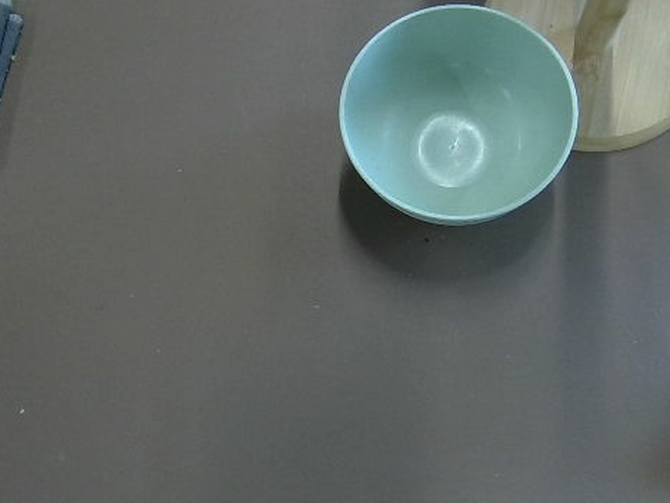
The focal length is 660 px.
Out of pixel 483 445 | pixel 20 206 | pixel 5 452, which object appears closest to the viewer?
pixel 483 445

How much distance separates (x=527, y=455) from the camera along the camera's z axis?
14.73 inches

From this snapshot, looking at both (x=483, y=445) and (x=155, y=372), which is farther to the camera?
(x=155, y=372)

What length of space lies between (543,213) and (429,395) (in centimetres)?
13.5

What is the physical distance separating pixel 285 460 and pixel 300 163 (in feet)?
0.62

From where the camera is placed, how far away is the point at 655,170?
40.9cm

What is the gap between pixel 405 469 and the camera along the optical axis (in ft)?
1.25

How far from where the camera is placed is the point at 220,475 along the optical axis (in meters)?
0.39

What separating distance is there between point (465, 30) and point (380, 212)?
12.1 centimetres

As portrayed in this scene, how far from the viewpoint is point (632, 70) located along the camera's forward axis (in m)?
0.42

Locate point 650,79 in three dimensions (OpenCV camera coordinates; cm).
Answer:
(20.3, -11.1, 41.6)

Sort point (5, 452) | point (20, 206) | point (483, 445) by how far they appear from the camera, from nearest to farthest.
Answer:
point (483, 445) → point (5, 452) → point (20, 206)

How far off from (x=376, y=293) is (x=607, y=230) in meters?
0.15

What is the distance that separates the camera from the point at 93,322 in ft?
1.40

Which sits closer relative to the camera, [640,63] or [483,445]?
[483,445]

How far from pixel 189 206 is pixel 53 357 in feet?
0.42

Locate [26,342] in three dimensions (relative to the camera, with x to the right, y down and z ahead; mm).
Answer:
(-194, 58, 430)

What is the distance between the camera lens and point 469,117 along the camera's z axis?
42.4 cm

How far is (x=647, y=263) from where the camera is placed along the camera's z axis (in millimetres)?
395

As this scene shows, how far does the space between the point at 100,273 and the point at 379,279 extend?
0.18 metres

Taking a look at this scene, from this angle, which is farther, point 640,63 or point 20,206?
point 20,206

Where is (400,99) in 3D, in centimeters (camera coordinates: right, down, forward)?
(4.2, -9.6, 41.9)

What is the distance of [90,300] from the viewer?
0.43m
